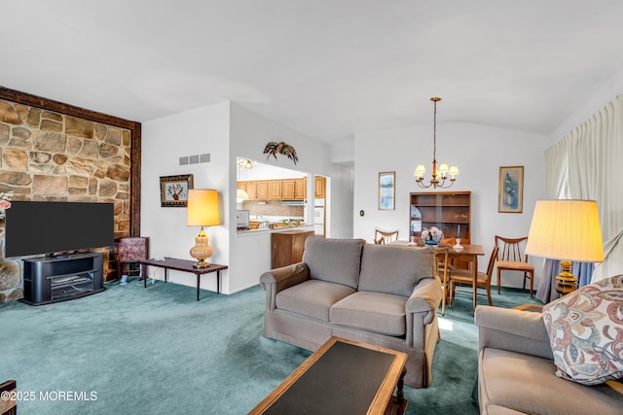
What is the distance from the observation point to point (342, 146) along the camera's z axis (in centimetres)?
694

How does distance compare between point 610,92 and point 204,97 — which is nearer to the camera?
point 610,92

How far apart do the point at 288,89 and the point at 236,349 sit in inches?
120

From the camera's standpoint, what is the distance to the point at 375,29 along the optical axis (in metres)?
2.44

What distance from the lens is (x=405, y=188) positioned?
220 inches

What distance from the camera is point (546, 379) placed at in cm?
143

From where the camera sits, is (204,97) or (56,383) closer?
(56,383)

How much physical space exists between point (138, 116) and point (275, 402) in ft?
16.8

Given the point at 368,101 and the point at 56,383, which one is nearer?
the point at 56,383

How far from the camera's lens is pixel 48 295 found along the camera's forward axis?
3855mm

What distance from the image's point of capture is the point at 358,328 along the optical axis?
2.35 meters

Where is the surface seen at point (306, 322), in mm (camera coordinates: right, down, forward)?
(-47, 1012, 2600)

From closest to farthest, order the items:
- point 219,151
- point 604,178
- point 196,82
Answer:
point 604,178 → point 196,82 → point 219,151

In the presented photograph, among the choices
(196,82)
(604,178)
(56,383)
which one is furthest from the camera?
(196,82)

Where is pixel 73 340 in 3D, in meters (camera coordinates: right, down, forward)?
(-2.26, 1.27, 2.80)

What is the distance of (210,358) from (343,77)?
3148mm

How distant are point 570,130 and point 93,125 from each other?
6787 mm

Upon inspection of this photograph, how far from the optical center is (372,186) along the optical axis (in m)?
5.91

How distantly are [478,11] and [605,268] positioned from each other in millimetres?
2401

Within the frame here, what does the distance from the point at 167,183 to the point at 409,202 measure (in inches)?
169

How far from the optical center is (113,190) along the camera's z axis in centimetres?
504

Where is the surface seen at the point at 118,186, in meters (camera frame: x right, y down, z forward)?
(-3.35, -0.37, 5.12)

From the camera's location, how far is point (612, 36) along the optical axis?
7.21ft
